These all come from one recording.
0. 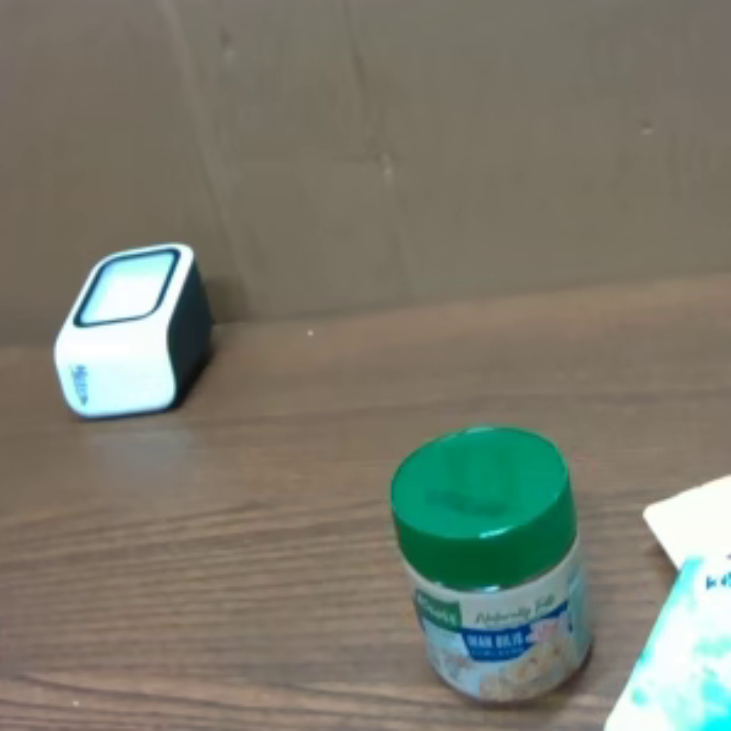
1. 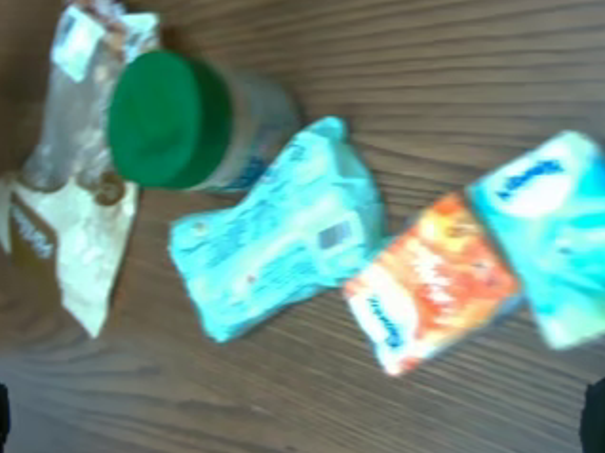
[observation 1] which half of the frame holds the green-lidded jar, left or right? Left
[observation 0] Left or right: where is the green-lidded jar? Right
